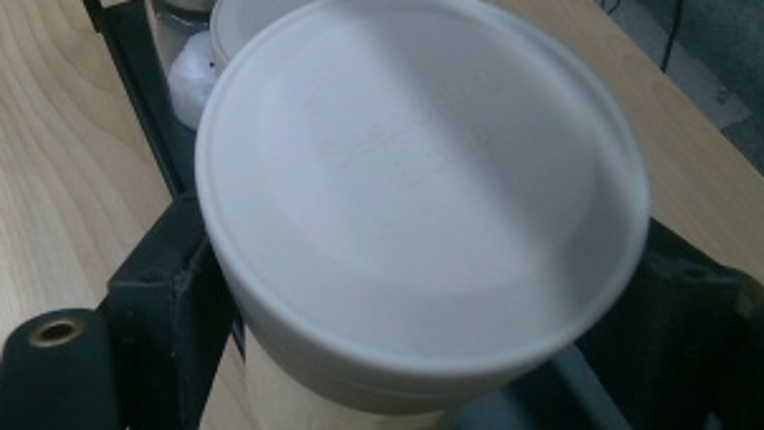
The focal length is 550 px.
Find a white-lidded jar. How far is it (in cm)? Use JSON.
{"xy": [421, 178], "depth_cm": 6.9}
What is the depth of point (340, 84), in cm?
7.5
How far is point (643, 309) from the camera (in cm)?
7.4
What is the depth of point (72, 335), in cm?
6.6
